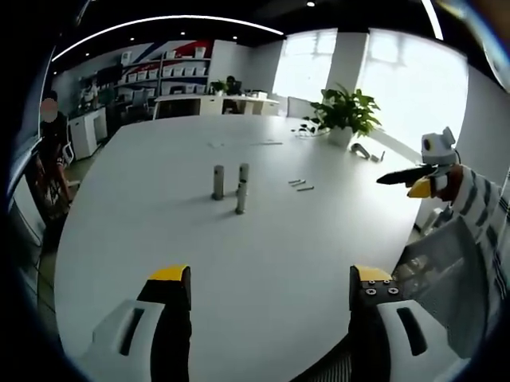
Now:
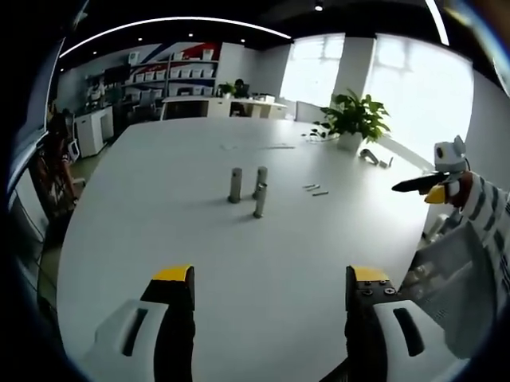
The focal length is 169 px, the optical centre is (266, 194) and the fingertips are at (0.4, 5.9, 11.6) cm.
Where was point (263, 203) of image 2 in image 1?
[244, 199]
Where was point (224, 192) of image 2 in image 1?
[208, 190]
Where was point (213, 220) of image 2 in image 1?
[198, 217]
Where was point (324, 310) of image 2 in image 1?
[316, 308]
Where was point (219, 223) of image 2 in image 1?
[203, 220]
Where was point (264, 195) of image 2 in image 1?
[245, 191]
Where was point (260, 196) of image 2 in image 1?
[240, 193]
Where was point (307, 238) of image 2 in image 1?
[292, 233]
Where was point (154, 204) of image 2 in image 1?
[144, 204]
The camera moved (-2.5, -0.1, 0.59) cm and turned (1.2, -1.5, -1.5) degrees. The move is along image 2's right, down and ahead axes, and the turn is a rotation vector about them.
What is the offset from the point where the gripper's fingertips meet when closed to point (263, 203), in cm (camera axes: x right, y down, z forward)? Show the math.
Same point in image 1: (244, 199)
Lens distortion: small
Without the rotation = (244, 199) rotated by (-1.2, 1.5, 1.5) degrees = (248, 202)
Disparity in x = 248 - 263 = -15 px
Pixels from centre = 248 - 266 = -18 px
Depth = (focal length * move right - pixels from centre * move ahead) / disparity = (169 * (-2.5) - (-18) * 0.59) / (-15) = (-422.5 - (-10.62)) / (-15) = -411.88 / (-15) = 27.5 cm
Right of the camera = (x - centre x) * depth / focal length = (263 - 266) * 27.5 / 169 = -0.5 cm
Down from the camera = (y - centre y) * depth / focal length = (203 - 194) * 27.5 / 169 = 1.5 cm
From the fingertips = (right, down, depth) - fingertips = (-0.5, 1.5, 27.5) - (0.4, 5.9, 11.6) = (-0.9, -4.4, 15.9) cm
Would closing now pinch that exact spot? no
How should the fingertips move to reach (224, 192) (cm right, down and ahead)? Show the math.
Same point in image 1: (208, 190)
Lens distortion: too large to triangulate
Estimated depth ≈ 33.5 cm
Right of the camera ≈ -8.6 cm
Down from the camera ≈ -0.3 cm
From the fingertips = (right, down, depth) - fingertips = (-8.6, -0.3, 33.5) - (0.4, 5.9, 11.6) = (-9.0, -6.2, 21.9) cm
Would closing now pinch that exact spot? no
